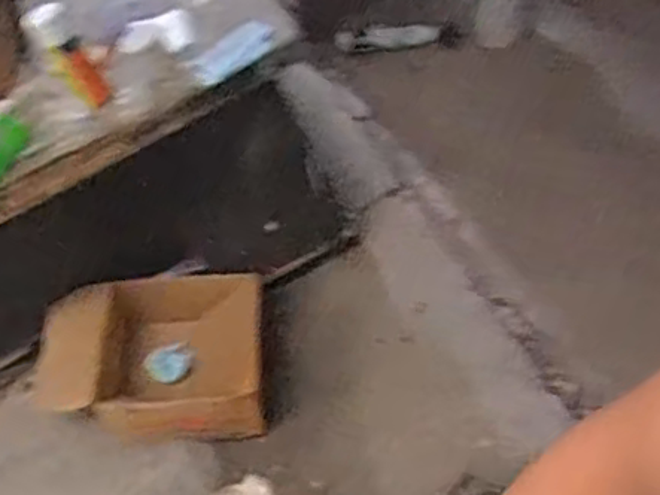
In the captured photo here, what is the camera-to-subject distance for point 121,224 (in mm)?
1890

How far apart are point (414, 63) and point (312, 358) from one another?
869 millimetres

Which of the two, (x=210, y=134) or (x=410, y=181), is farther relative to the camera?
(x=410, y=181)

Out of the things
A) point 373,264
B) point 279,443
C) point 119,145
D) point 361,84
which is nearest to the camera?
point 119,145

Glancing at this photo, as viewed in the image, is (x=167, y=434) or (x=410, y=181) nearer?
(x=167, y=434)

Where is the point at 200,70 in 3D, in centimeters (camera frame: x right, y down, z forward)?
(-23.4, -31.9, 150.5)

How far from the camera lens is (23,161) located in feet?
5.143

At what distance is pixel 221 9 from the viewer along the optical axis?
165.0cm

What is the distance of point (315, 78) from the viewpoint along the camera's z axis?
2.131 m

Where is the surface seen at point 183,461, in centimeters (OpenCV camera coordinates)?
(-29.8, 43.7, 170.5)

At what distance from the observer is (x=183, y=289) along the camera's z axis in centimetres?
185.8

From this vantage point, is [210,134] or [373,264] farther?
[373,264]

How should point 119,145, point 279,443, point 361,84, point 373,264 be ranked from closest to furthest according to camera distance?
point 119,145 → point 279,443 → point 373,264 → point 361,84

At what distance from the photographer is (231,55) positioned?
1.498 metres

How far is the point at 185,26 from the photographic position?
1.587m

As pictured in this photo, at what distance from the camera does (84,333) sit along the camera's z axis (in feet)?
5.943

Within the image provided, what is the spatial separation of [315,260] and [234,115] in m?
0.478

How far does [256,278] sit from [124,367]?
362mm

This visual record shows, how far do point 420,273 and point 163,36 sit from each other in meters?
0.766

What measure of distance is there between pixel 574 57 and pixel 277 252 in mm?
875

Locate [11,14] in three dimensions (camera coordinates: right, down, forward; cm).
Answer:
(-71.2, -52.0, 186.3)

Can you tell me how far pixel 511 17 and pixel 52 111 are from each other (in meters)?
1.140

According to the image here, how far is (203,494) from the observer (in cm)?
167.1
